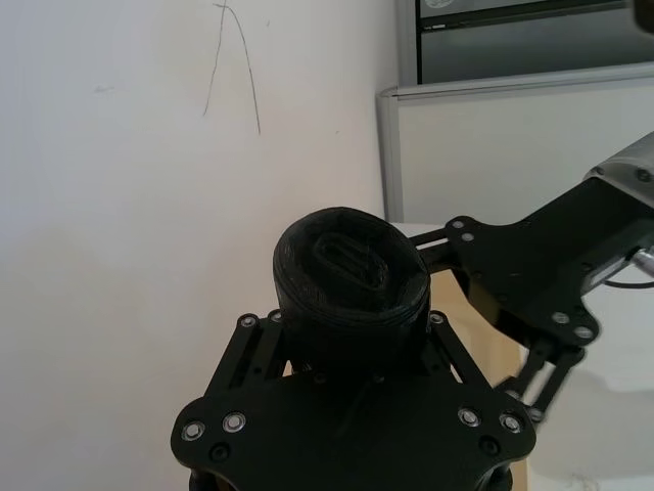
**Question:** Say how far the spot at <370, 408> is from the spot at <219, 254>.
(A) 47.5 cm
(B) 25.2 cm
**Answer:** (B)

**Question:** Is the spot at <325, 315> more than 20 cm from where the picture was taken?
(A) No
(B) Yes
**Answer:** (A)

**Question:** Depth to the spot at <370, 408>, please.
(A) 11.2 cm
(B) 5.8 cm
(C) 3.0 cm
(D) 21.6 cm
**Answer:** (A)

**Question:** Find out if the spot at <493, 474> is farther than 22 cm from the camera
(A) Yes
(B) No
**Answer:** (B)

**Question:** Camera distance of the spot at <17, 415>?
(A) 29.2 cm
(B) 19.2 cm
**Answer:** (B)

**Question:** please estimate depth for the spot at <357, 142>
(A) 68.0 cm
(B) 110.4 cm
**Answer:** (A)

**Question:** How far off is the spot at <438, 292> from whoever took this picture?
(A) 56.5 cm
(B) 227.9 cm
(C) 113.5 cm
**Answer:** (A)

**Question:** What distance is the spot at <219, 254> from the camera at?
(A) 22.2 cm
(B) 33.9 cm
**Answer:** (B)

